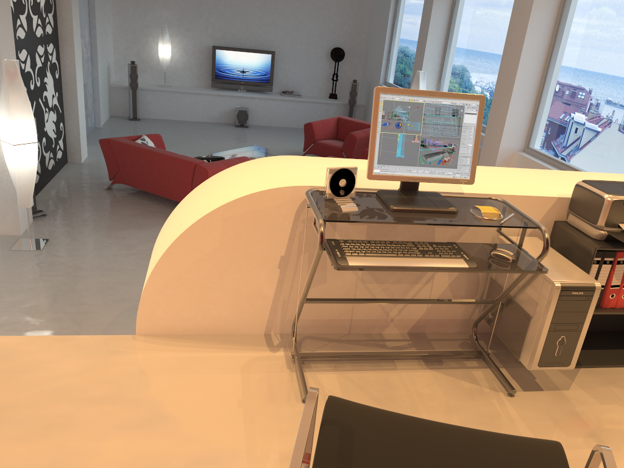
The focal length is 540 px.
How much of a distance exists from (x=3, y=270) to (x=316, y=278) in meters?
3.70

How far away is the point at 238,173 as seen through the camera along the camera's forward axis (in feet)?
8.46

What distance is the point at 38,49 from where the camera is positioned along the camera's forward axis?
21.7 feet

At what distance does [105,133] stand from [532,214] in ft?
29.8

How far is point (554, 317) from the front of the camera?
83.8 inches

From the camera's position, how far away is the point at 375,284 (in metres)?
2.54

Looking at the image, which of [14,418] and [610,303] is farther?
[610,303]

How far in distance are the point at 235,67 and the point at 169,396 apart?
1070 cm

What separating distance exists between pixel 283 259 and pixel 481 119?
1.02m

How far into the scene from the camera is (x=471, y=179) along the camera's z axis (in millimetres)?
2210

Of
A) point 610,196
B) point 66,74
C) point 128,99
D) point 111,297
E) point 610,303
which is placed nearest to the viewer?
point 610,196

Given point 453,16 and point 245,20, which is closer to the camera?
point 453,16

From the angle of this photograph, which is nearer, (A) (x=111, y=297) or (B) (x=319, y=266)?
(B) (x=319, y=266)

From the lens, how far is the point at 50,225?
19.4 ft

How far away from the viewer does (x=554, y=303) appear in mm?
2102

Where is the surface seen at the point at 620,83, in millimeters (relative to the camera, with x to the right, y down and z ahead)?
(2715, -1327, 4754)

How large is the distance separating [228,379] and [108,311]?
259 cm

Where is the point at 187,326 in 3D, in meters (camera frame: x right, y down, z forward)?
(-0.57, 0.42, 2.46)

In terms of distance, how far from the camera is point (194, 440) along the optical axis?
6.18 feet

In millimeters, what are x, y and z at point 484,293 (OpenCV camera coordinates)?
(832, 286, 2603)

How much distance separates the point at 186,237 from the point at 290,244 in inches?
17.7

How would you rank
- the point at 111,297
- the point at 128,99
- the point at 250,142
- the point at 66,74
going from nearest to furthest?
the point at 111,297, the point at 66,74, the point at 250,142, the point at 128,99

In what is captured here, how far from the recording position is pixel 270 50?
12039 millimetres
